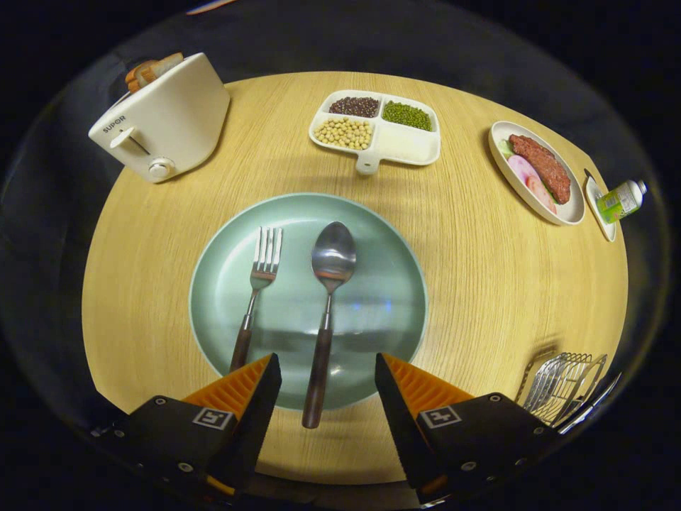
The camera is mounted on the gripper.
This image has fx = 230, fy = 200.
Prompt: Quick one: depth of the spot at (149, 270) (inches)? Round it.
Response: Around 8 in.

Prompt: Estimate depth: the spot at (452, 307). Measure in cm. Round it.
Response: About 20 cm from the camera.

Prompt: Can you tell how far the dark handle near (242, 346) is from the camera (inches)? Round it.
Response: Looks like 6 in.

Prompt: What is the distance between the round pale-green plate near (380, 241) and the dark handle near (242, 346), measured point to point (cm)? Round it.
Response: It comes to 16 cm.

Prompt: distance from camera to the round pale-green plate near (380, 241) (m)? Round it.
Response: Looks like 0.20 m.

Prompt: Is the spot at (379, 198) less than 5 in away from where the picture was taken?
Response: No

